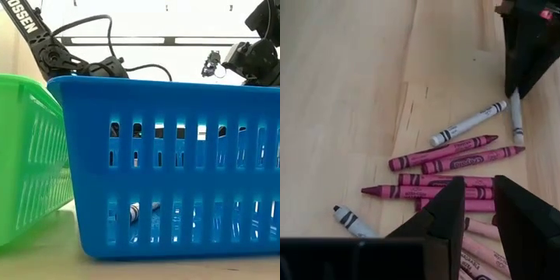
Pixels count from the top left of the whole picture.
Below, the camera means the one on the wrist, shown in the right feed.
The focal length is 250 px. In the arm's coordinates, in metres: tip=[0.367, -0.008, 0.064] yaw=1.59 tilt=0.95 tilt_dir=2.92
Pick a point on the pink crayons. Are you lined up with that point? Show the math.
Pink crayons: pixel (444, 165)
Spot straight below the gripper: (440, 223)
Gap right in the image ≈ -0.001 m
Gap up in the image ≈ 0.040 m
Image right, in the arm's axes = (cos(yaw), sin(yaw)) = (cos(1.59), sin(1.59)) = (-0.019, 1.000)
Image up, in the arm's axes = (-sin(yaw), cos(yaw)) = (-1.000, -0.019)
Move = gap right × image right + gap up × image up = -0.001 × (-0.019, 1.000) + 0.040 × (-1.000, -0.019) = (-0.040, -0.002) m
Goal = tip + move = (0.367, -0.008) + (-0.040, -0.002) = (0.327, -0.010) m
Length of the move = √((-0.040)² + (-0.002)²) = 0.040 m
Lined up (within 0.02 m)? 0.040 ≥ 0.02, so no
